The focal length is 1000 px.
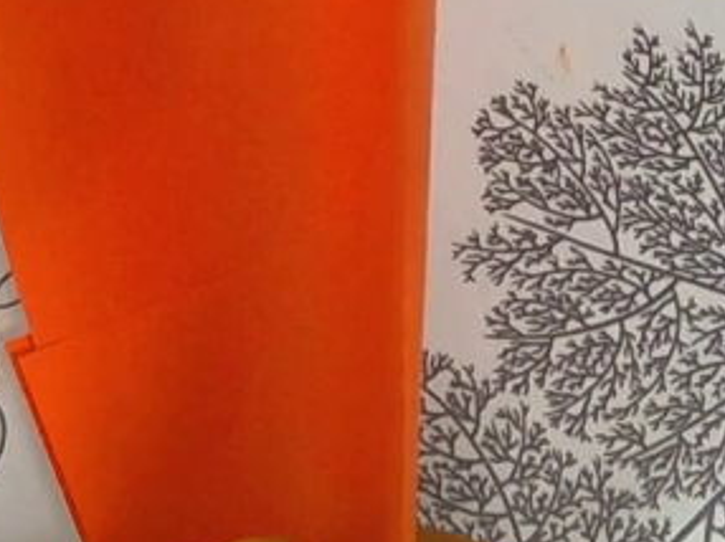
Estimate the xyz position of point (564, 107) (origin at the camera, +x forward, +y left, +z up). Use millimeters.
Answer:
(115, -23, 19)

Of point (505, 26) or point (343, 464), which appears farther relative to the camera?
point (505, 26)

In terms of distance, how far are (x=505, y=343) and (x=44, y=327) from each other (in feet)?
0.157

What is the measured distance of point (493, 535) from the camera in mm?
104

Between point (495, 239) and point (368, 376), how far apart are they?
0.025 meters

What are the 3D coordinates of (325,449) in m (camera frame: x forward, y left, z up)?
(0.095, 0.004, -0.017)

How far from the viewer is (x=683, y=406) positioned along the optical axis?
11.0 cm

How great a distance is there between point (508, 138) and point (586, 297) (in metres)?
0.020

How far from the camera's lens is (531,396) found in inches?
4.23

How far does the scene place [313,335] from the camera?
0.098m

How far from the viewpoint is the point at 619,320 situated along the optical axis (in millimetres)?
111

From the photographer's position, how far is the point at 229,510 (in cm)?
9.6

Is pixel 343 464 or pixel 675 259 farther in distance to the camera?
pixel 675 259

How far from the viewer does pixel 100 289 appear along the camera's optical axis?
0.322 feet

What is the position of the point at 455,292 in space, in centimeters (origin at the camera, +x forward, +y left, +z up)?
(10.8, -1.0, -0.2)

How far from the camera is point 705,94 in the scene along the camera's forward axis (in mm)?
118

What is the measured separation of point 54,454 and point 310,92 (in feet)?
0.144

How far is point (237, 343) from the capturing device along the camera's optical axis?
0.098 metres

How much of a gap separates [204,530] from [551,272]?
1.80 inches

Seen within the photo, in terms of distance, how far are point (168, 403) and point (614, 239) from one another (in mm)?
52
